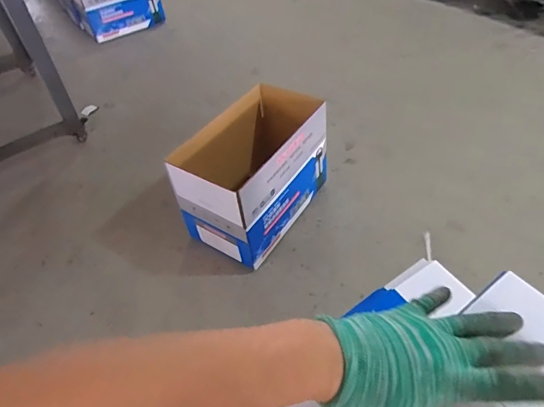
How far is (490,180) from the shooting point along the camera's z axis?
46.89 inches

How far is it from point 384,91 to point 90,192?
1.10m

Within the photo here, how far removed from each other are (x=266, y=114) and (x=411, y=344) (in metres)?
0.93

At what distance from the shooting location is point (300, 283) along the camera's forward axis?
972mm

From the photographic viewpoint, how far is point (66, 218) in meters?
1.18

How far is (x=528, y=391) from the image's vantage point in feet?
0.89

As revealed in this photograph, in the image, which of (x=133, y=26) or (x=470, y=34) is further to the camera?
(x=133, y=26)

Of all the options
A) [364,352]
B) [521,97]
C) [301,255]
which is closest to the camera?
[364,352]

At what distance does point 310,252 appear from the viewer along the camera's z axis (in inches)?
40.93

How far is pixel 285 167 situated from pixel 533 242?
0.69 meters

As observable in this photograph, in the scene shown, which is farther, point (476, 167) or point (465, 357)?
point (476, 167)

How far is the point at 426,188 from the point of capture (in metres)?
1.17

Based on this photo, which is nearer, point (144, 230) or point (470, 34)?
point (144, 230)

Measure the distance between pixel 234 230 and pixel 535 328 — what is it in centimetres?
65.7

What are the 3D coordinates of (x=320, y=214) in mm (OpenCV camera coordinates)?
(144, 33, 1141)

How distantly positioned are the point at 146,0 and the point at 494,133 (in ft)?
5.45

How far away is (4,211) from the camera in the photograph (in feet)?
3.85

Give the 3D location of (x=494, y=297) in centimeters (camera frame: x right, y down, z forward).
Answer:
(21.3, 9.0, 36.8)

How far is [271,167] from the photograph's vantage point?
88.5cm

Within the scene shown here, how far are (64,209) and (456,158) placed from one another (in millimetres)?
1255

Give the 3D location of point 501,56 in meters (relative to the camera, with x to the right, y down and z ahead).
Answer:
(0.931, -0.596, 1.566)

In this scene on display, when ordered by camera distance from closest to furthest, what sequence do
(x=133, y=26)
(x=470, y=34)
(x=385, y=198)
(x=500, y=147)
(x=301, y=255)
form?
(x=301, y=255), (x=385, y=198), (x=500, y=147), (x=470, y=34), (x=133, y=26)

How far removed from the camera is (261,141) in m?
1.17
